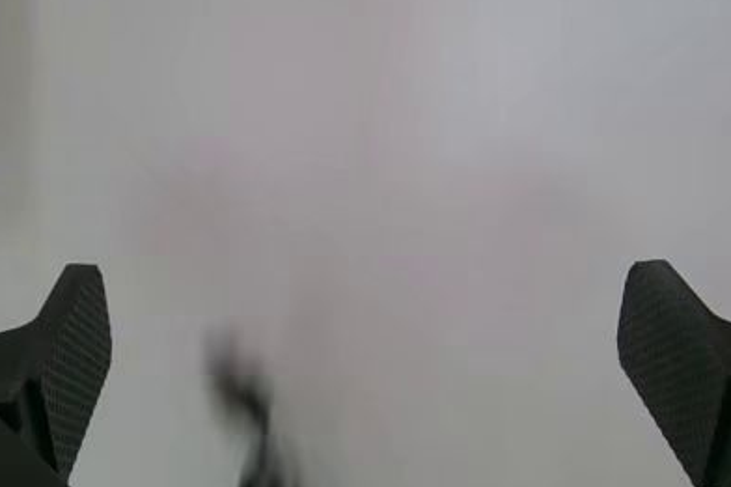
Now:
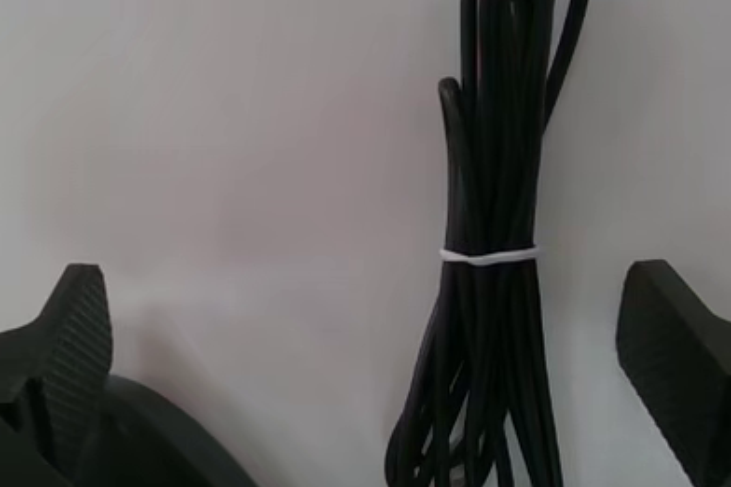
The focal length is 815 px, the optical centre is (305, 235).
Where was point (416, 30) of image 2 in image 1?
[225, 450]
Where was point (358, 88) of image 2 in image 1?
[188, 483]
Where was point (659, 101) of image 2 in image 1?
out of view
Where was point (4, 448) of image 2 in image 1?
on the gripper
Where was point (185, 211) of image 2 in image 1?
out of view
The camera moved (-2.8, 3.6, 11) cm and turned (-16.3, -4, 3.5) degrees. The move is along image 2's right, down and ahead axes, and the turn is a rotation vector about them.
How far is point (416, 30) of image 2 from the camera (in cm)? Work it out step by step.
Match in image 1: (225, 450)
Lens distortion: small
Without the rotation = (225, 450) rotated by (16.3, 4, -3.5) degrees = (290, 216)
Disparity in y = 216 - 30 = 186 px
Pixels from centre = 216 - 235 = -19 px
Depth = (focal length · move down - pixels from centre · move ahead) / disparity = (815 · 3.6 - (-19) · 11) / 186 = (2934 - (-209)) / 186 = 3143 / 186 = 16.9 cm
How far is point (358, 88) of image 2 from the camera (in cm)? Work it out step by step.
Match in image 1: (188, 483)
Lens distortion: small
Without the rotation = (188, 483) rotated by (16.3, 4, -3.5) degrees = (257, 248)
Disparity in y = 248 - 88 = 160 px
Pixels from centre = 248 - 235 = 13 px
Depth = (focal length · move down - pixels from centre · move ahead) / disparity = (815 · 3.6 - 13 · 11) / 160 = (2934 - 143) / 160 = 2791 / 160 = 17.4 cm
